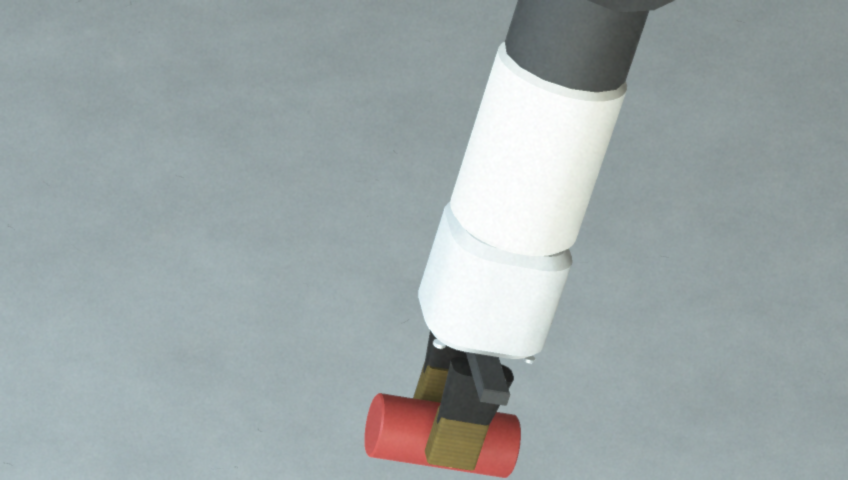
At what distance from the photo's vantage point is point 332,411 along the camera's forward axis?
161.2 cm

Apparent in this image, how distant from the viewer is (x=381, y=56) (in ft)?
6.340

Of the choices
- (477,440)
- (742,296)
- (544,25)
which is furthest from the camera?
(742,296)

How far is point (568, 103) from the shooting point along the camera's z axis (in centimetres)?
112.8

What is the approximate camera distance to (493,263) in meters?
1.158

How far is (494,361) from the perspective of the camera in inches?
46.48

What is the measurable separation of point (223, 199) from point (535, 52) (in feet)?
2.223

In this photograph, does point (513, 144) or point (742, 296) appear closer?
point (513, 144)

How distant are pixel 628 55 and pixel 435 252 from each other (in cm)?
11.7

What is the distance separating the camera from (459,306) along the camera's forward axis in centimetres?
116.9

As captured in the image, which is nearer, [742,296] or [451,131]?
[742,296]

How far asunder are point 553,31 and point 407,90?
30.74 inches

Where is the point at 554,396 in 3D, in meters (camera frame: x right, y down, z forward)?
(0.070, 0.084, 1.632)

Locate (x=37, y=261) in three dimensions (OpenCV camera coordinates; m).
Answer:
(-0.219, 0.012, 1.721)

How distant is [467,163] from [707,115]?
0.745 m

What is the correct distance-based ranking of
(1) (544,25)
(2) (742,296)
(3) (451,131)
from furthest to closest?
(3) (451,131), (2) (742,296), (1) (544,25)

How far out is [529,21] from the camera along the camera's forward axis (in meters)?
1.126

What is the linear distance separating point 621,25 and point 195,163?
28.67 inches

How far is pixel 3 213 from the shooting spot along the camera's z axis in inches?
69.33

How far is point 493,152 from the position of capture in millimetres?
1146

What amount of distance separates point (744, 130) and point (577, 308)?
0.230 m

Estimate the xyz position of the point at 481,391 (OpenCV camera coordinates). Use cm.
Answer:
(2.2, 5.8, 116.2)
